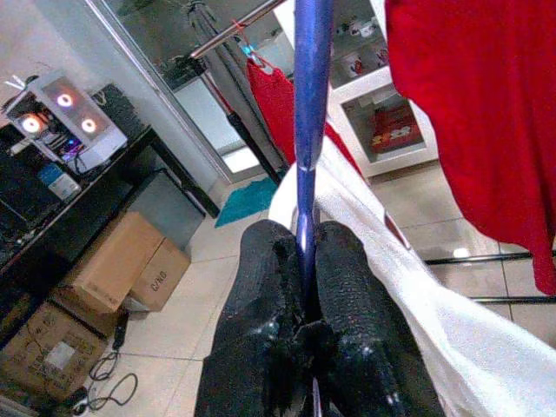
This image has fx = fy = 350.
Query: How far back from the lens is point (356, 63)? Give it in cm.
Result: 126.7
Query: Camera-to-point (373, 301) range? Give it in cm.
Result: 6.3
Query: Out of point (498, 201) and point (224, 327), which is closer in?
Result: point (224, 327)
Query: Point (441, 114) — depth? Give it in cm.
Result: 70.8
